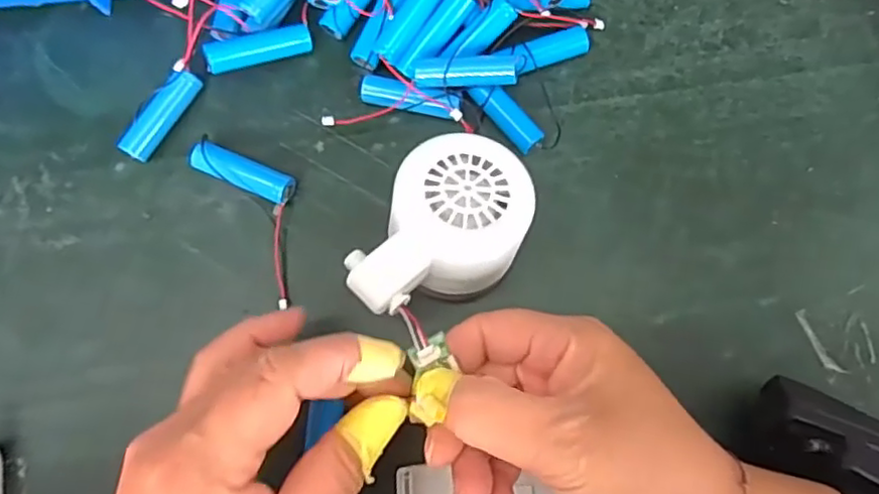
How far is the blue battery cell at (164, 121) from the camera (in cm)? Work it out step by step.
Endpoints: (192, 72), (128, 156)
Physical span ≈ 5.2 cm
Span in pixels = √((192 - 128)² + (156 - 72)²) = 106 px
Focal length ≈ 640 px
Depth = focal length · physical span / span in pixels = 640 · 5.2 / 106 = 31.4 cm
